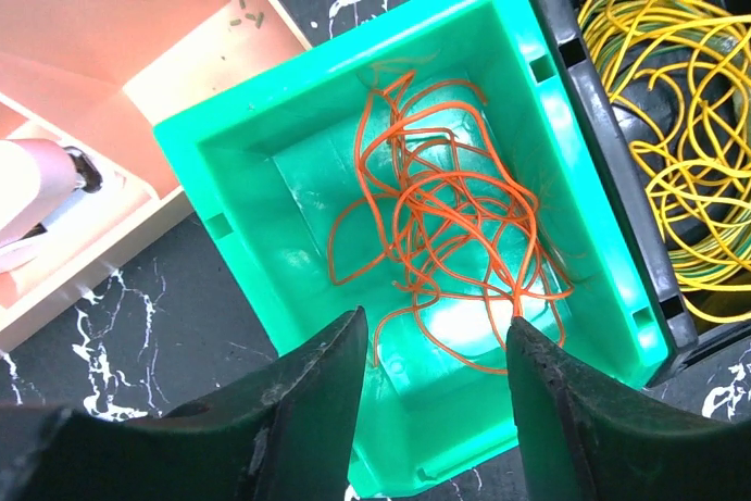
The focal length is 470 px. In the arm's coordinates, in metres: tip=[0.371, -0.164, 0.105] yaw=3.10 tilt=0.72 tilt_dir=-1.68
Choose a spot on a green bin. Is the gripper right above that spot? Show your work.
Green bin: at (258, 173)
Where the gripper would land: (426, 276)
Error right in the picture: about -0.067 m
Error up in the picture: about 0.048 m
Picture right, in the arm's axes = (cos(yaw), sin(yaw)) = (cos(3.10), sin(3.10)) = (-0.999, 0.042)
Picture up, in the arm's axes = (-sin(yaw), cos(yaw)) = (-0.042, -0.999)
Move = error right * picture right + error up * picture up = -0.067 * (-0.999, 0.042) + 0.048 * (-0.042, -0.999) = (0.065, -0.051) m
Goal = tip + move = (0.371, -0.164) + (0.065, -0.051) = (0.436, -0.215) m
Distance to move = sqrt(0.065^2 + (-0.051)^2) = 0.083 m
Lined up (within 0.02 m)? 0.083 >= 0.02, so no
